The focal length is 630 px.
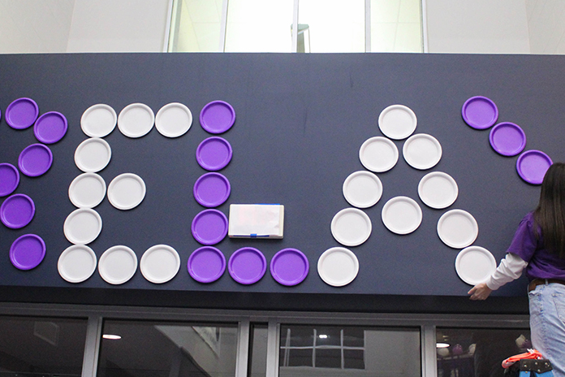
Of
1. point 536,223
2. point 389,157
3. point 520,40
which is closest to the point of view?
point 536,223

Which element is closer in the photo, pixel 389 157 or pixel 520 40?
pixel 389 157

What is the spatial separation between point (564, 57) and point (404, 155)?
3.29 feet

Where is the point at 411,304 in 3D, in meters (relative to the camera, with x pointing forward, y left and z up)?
(3.21, -0.65, -0.59)

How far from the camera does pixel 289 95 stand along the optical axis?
340 centimetres

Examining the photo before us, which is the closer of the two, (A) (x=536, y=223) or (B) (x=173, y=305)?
(A) (x=536, y=223)

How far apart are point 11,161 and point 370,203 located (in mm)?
1928

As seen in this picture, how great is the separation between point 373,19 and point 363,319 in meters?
2.53

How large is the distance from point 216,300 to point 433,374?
121cm

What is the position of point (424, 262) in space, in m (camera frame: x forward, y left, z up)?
(3.07, -0.69, -0.36)

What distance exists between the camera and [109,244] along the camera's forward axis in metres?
3.21

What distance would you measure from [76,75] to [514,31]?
3.09 m

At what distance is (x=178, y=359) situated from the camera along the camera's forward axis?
3.43 m

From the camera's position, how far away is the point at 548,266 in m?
2.75

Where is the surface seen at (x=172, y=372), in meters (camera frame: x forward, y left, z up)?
(3.41, 0.60, -1.00)

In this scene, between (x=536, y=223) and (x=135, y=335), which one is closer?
(x=536, y=223)

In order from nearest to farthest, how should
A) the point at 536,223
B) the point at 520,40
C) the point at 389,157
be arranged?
1. the point at 536,223
2. the point at 389,157
3. the point at 520,40

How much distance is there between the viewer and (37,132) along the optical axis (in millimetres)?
3438

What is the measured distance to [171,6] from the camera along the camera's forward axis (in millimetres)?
5005

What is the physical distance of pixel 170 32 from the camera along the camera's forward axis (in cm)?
495

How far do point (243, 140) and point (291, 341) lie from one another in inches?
44.1

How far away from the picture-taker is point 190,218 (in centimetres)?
323

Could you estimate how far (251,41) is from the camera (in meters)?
4.92
